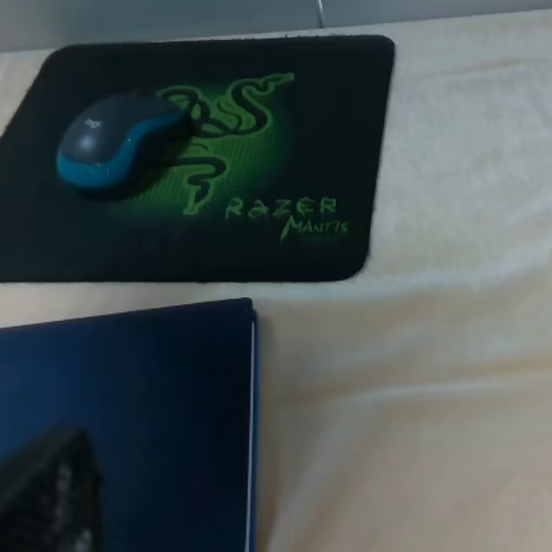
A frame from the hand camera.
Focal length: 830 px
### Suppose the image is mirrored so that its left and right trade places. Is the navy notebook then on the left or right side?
right

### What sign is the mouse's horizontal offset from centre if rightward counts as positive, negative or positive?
negative

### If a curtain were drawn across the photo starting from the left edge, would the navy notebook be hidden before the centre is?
yes

